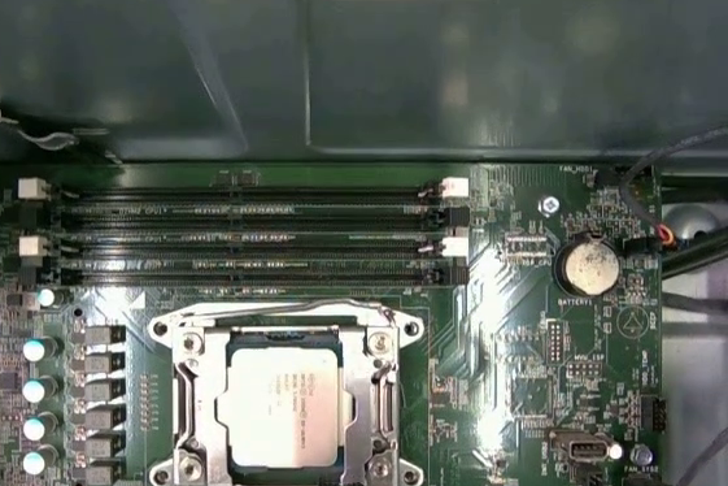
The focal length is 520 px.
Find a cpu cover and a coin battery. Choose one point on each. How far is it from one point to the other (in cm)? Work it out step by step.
Cpu cover: at (194, 399), depth ≈ 18.9 cm
Coin battery: at (585, 264), depth ≈ 18.8 cm
Gap in the image plane ≈ 15.3 cm
Depth gap = 18.9 − 18.8 = 0.1 cm
Total distance = √(gap in the image plane² + depth gap²) = √(15.3² + 0.1²) = 15.3 cm
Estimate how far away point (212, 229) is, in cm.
19.2
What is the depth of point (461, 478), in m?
0.194
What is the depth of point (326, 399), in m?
0.185
